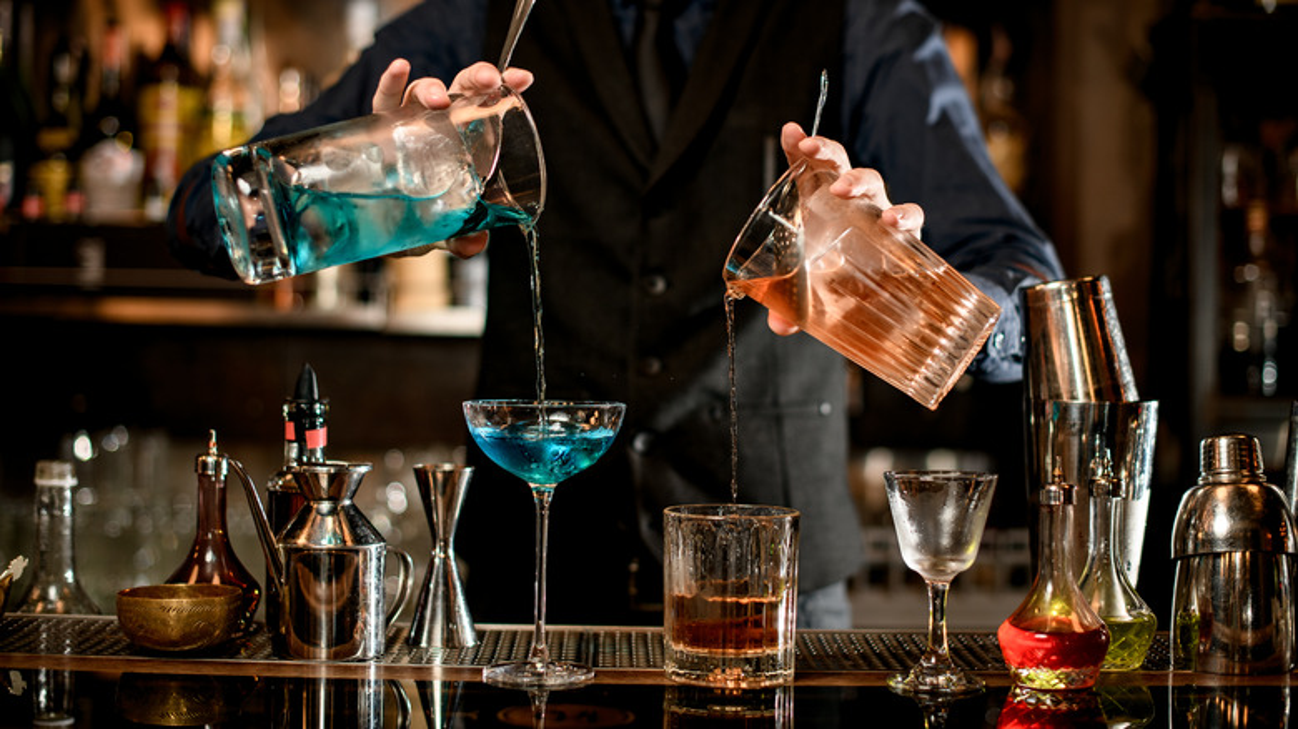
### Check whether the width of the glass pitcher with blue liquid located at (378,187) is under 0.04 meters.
no

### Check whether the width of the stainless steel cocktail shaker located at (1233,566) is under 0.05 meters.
no

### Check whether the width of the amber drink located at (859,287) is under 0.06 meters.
no

